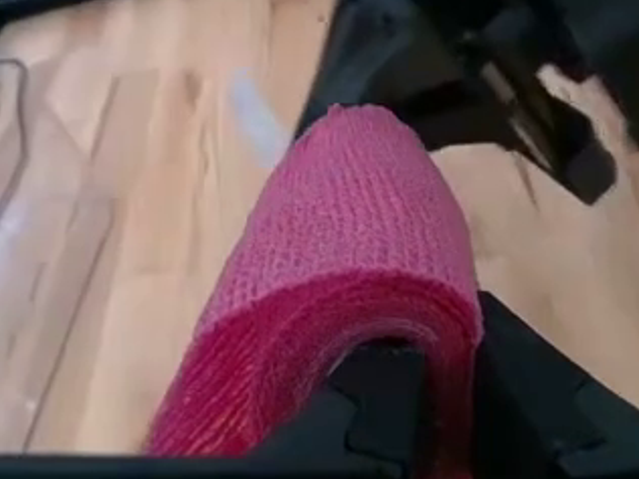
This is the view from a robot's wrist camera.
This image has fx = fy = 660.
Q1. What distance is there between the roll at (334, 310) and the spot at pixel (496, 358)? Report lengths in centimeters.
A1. Roughly 2.2 centimeters in a straight line.

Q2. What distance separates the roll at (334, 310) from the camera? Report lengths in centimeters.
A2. I'd estimate 8.7 centimeters.

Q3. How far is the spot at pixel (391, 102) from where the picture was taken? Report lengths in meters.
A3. Its depth is about 0.209 meters.

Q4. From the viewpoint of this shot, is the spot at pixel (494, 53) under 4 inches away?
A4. no

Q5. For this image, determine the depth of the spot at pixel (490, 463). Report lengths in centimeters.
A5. 8.0 centimeters or so.

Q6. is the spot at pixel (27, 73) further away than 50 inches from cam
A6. no

